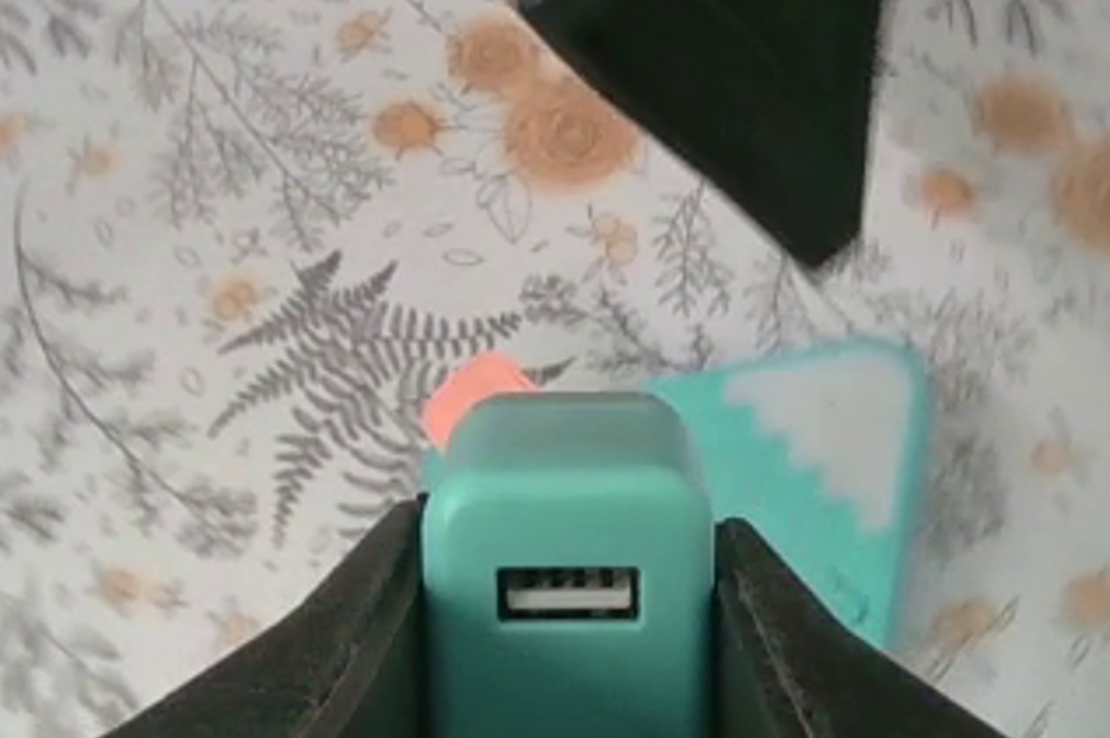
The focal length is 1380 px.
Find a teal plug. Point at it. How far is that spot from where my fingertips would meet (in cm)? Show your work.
Where the fingertips would meet: at (575, 542), depth: about 14.9 cm
Teal plug: at (565, 526), depth: about 12.0 cm
Forward = object depth - fingertip depth = 12.0 - 14.9 = -2.9 cm
Right of the fingertips: about -0.1 cm
Down from the fingertips: about -0.5 cm
Total distance = sqrt(forward^2 + right^2 + down^2) = sqrt((-2.9)^2 + (-0.1)^2 + (-0.5)^2) = 2.9 cm
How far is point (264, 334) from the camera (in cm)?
43.3
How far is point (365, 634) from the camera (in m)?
0.10
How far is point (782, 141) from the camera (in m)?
0.25
